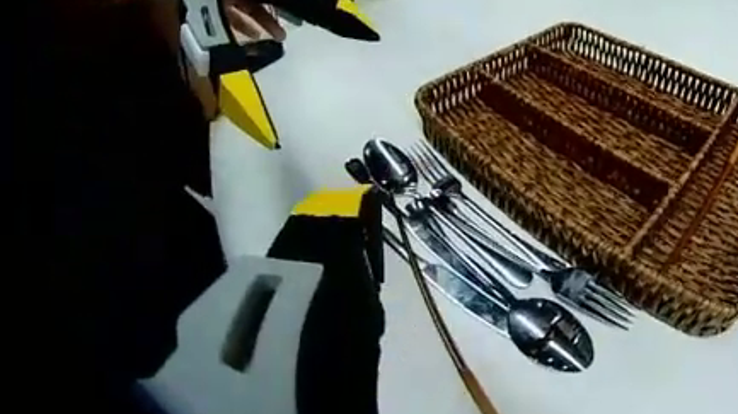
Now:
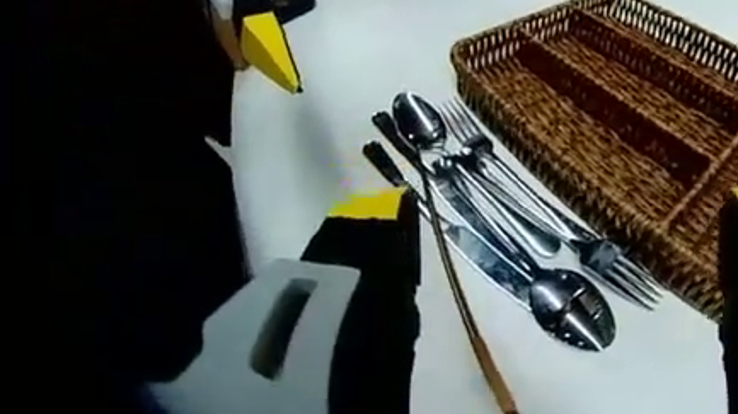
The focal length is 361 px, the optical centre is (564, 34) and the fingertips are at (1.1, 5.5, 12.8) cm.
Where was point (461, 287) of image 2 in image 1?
[443, 320]
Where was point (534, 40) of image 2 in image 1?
[494, 80]
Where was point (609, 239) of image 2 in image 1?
[578, 267]
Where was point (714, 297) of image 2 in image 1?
[686, 313]
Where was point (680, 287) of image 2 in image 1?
[652, 306]
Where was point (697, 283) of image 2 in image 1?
[666, 302]
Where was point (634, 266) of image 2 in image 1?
[606, 290]
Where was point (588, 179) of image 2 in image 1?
[552, 213]
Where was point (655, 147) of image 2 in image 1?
[616, 176]
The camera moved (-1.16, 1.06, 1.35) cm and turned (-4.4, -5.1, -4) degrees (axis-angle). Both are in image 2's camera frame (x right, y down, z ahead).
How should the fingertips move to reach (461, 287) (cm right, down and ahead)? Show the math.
In image 1: (443, 320)
Lens distortion: too large to triangulate
Estimated depth ≈ 19.0 cm
Right of the camera ≈ -6.9 cm
Down from the camera ≈ 16.9 cm
From the fingertips = (right, down, depth) - fingertips = (-6.9, 16.9, 19.0) - (1.1, 5.5, 12.8) = (-8.0, 11.4, 6.2) cm
Between the fingers? no
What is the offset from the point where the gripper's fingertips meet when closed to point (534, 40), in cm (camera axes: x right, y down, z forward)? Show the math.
In image 1: (494, 80)
Lens distortion: small
With the camera's turn undone = (494, 80) rotated by (4.4, 5.1, 4) degrees = (525, 48)
Disparity in x = 525 - 534 = -9 px, too small to triangulate
Estimated depth ≈ 36.8 cm
Right of the camera = (x - centre x) · depth / focal length = (534 - 564) · 36.8 / 361 = -3.1 cm
Down from the camera = (y - centre y) · depth / focal length = (40 - 34) · 36.8 / 361 = 0.6 cm
From the fingertips = (right, down, depth) - fingertips = (-3.1, 0.6, 36.8) - (1.1, 5.5, 12.8) = (-4.2, -4.9, 24.0) cm
Between the fingers? no
